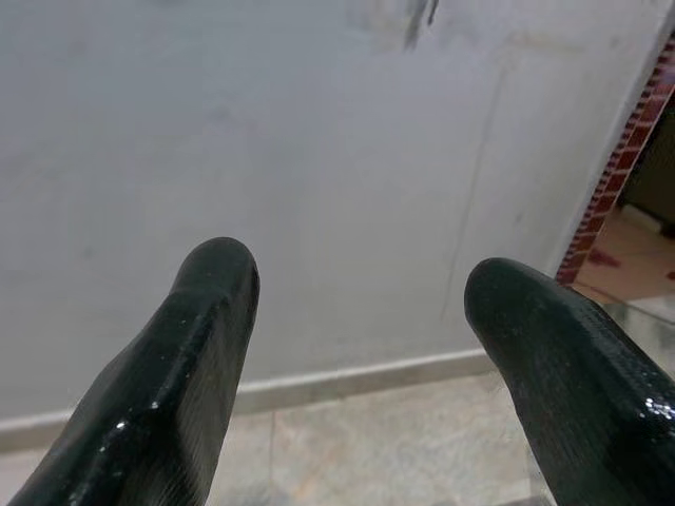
[request] Where along the depth axis is the spot at pixel (581, 218), counting from the camera? Give it in inches.
[reply] Approx. 36.0 inches
[request] Which object, the spot at pixel (276, 473) or the spot at pixel (479, 297), has more distance to the camera?
[reply] The spot at pixel (276, 473)
[request] Looking from the camera, how much further away is the spot at pixel (402, 435) than the spot at pixel (368, 218)? Give it in inches.
[reply] Approx. 5.8 inches
[request] Distance from the spot at pixel (479, 297) to the spot at pixel (402, 435)? Give it in inches.
[reply] Approx. 37.3 inches
[request] Please estimate how far the spot at pixel (276, 473) lies from the spot at pixel (551, 125). Give it in inches.
[reply] Approx. 34.0 inches
[request] what depth is the spot at pixel (450, 138) at
Give it in inches.
[reply] Approx. 30.9 inches
[request] How distant is the spot at pixel (368, 218) from the spot at pixel (581, 218)? Give it in inches.
[reply] Approx. 18.8 inches
[request] Guess how far the spot at pixel (551, 125) is from the lens. Give it in inches.
[reply] Approx. 31.8 inches
